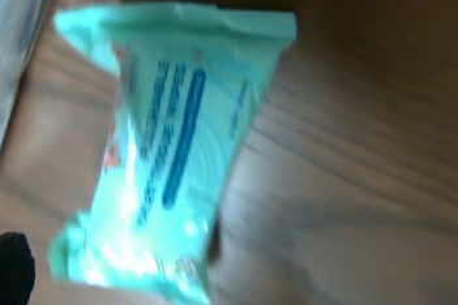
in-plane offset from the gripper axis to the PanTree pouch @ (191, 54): Left 0.014 m, up 0.025 m.
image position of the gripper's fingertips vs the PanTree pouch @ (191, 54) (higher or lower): Lower.
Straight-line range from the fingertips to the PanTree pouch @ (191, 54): 0.074 m.
